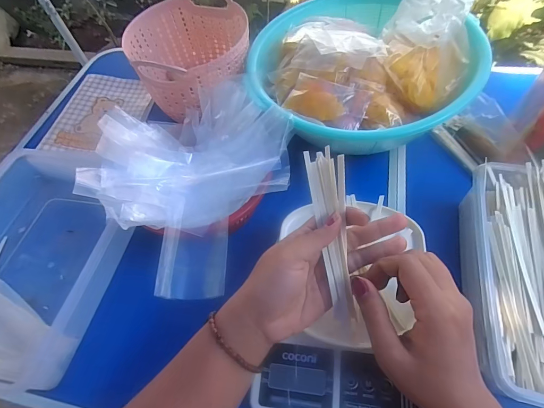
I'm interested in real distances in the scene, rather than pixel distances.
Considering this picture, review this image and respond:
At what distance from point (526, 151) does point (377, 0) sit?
31.7 centimetres

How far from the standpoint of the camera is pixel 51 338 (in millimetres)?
310

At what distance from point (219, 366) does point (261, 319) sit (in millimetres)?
53

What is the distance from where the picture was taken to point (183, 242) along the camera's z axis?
33.7 cm

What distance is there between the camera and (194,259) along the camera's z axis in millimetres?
326

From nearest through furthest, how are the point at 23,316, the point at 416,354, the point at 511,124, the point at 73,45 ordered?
the point at 416,354
the point at 23,316
the point at 511,124
the point at 73,45

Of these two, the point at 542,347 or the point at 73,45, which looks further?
the point at 73,45

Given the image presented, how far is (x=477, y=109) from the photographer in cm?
44.9

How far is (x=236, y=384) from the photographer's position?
0.269 m

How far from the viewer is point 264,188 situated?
0.367m

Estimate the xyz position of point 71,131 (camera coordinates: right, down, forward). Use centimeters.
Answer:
(-32.9, -11.9, 52.6)

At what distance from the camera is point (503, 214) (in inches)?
13.07

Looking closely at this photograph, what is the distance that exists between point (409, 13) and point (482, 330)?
1.086 ft

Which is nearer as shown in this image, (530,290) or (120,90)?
(530,290)

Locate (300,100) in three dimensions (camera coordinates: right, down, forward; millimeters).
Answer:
(36, -129, 396)

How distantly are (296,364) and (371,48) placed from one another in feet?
1.227

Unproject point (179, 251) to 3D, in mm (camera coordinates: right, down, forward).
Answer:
(-96, 49, 331)

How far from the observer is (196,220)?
0.356m

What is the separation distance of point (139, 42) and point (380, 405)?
56.4cm

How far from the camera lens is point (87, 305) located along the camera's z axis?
13.96 inches

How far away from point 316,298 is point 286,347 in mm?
76

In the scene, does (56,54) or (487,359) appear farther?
(56,54)

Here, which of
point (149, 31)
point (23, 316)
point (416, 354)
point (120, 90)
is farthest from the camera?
point (120, 90)
